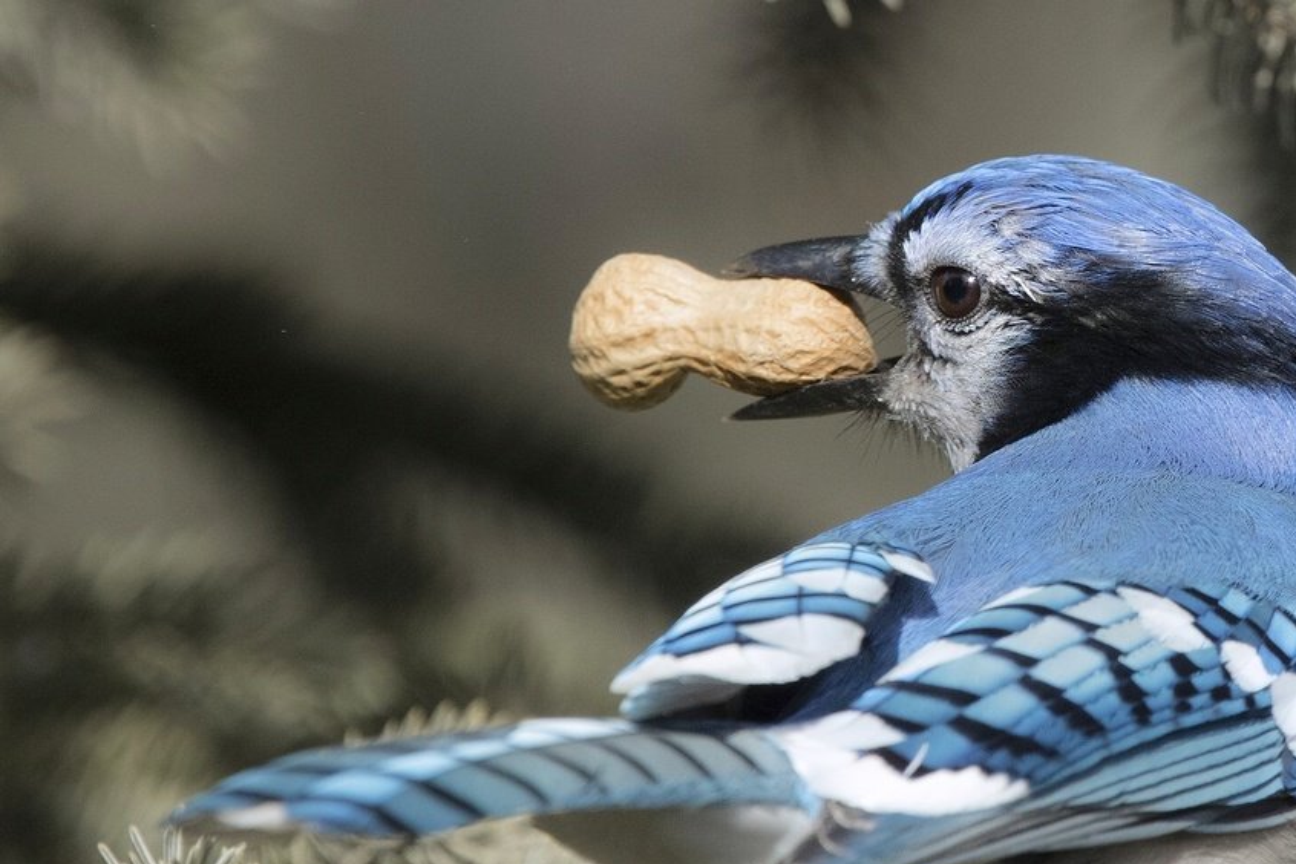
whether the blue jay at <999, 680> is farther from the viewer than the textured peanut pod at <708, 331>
No.
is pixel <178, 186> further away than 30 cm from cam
Yes.
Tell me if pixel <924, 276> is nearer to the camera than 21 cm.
No.
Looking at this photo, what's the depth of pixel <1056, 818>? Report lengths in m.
0.321 m.
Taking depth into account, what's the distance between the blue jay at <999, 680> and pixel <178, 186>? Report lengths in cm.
26.8 cm.
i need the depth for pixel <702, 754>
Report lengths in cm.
30.0 cm.
